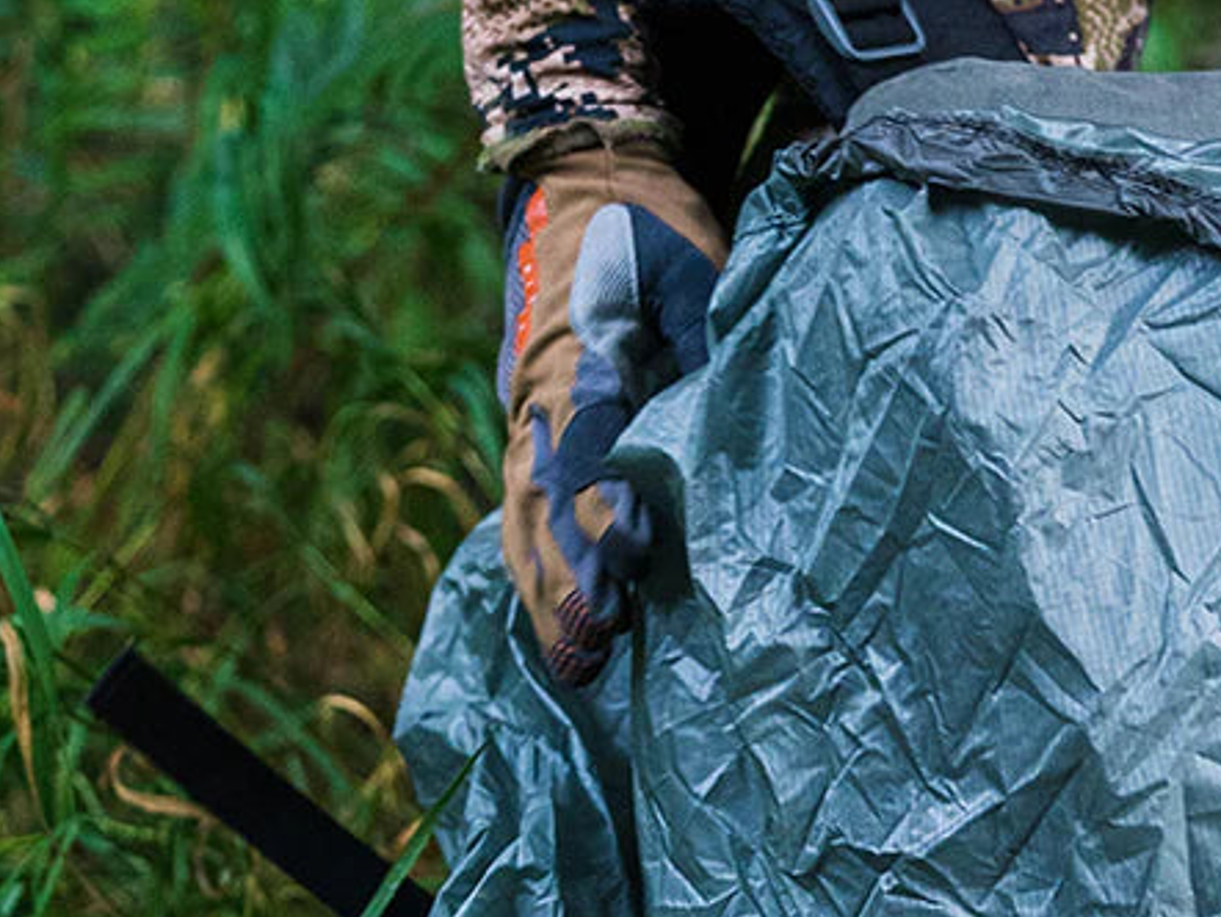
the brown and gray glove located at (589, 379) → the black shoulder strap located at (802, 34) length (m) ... 0.15
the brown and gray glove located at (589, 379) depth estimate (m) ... 1.36
